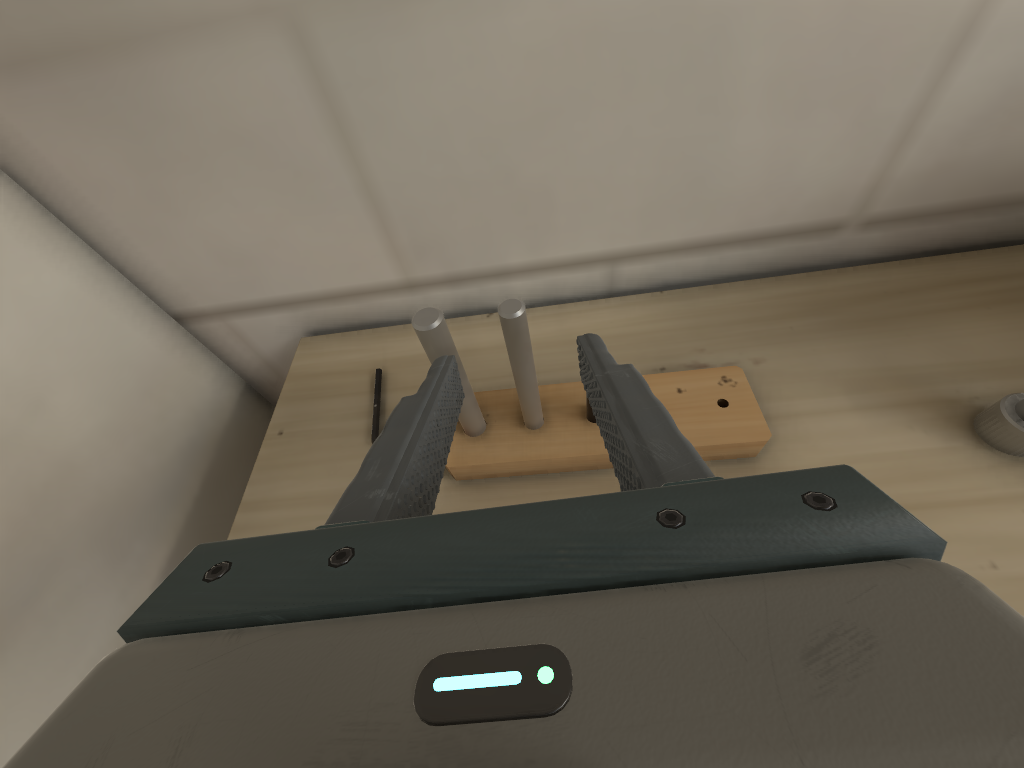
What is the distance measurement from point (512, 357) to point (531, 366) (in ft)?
0.056

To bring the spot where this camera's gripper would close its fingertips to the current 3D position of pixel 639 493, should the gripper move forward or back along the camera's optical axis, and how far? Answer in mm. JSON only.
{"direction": "back", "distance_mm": 132}

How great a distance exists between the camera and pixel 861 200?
374mm

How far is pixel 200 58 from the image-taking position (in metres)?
0.275

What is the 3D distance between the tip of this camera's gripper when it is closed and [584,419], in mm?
140

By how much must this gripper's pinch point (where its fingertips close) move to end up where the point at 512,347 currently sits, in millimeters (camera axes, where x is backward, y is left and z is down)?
(-43, 3, -14)

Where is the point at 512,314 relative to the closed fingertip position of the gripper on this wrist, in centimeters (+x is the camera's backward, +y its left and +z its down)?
(-2.1, 0.3, -3.0)

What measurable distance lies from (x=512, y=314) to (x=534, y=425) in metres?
0.124

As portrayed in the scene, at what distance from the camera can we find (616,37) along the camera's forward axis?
10.74 inches

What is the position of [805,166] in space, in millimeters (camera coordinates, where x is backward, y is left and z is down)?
(-347, -250, -185)

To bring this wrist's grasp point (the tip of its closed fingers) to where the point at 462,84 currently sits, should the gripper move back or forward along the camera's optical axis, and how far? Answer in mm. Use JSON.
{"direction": "forward", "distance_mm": 83}

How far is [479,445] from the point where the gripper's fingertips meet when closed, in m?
0.140

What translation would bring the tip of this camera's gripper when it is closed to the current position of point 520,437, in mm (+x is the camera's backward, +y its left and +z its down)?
(-122, -3, 52)

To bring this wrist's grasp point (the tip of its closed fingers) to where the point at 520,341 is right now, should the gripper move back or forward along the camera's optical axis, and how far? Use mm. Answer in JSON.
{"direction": "forward", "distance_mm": 38}

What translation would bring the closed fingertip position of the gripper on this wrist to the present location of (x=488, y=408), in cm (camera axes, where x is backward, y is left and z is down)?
(-14.3, 2.4, 3.0)

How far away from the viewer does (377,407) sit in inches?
15.65

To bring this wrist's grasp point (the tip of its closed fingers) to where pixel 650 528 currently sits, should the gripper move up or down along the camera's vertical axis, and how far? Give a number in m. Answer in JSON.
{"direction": "down", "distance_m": 0.033}

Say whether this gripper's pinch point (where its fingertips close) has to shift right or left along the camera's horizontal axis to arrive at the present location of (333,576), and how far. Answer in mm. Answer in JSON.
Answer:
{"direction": "left", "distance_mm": 34}

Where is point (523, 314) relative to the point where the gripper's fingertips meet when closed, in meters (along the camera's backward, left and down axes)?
(-0.024, -0.003, -0.031)
